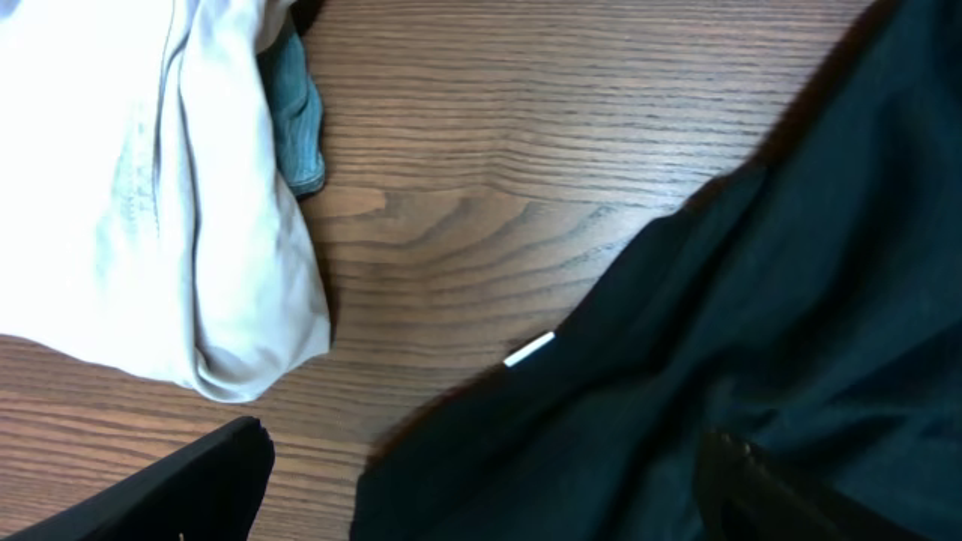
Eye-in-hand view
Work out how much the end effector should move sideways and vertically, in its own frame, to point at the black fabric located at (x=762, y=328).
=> It's 0.114 meters right and 0.035 meters down.
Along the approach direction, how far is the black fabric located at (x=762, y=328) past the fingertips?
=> 0.096 meters more.
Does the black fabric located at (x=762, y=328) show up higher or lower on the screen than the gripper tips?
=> The black fabric located at (x=762, y=328) is higher in the picture.
